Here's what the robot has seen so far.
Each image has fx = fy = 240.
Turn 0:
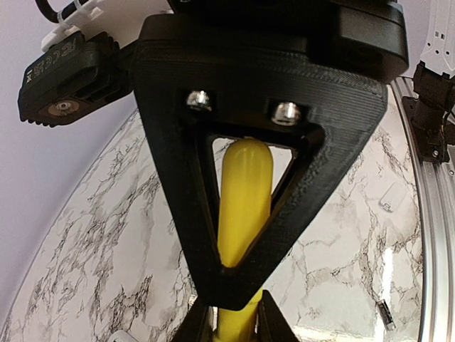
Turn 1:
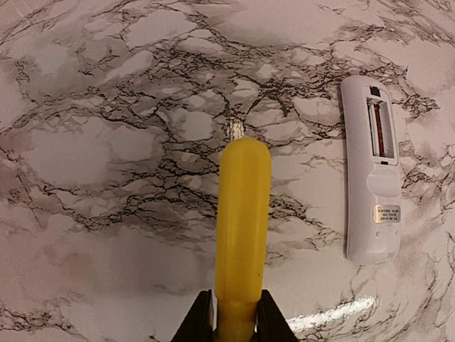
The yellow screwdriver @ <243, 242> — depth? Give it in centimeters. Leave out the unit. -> 7.2
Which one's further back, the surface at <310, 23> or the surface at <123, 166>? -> surface at <310, 23>
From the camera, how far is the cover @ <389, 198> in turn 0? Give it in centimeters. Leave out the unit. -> 31.5
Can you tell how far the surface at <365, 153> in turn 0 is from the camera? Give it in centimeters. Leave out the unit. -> 38.2
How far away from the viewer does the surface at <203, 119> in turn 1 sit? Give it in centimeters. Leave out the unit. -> 15.7
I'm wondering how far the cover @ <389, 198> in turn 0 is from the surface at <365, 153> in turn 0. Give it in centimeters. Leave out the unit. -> 10.1
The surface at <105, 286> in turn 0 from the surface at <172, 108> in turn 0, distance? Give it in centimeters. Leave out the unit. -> 39.0
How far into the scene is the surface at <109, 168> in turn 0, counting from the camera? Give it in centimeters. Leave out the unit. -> 51.9
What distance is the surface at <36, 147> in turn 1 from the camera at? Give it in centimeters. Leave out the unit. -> 14.1
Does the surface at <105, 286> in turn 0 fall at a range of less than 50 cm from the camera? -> yes
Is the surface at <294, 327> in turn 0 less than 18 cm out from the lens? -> no
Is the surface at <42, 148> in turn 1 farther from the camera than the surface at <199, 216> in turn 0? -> yes
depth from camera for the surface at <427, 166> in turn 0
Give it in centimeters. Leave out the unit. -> 32.9
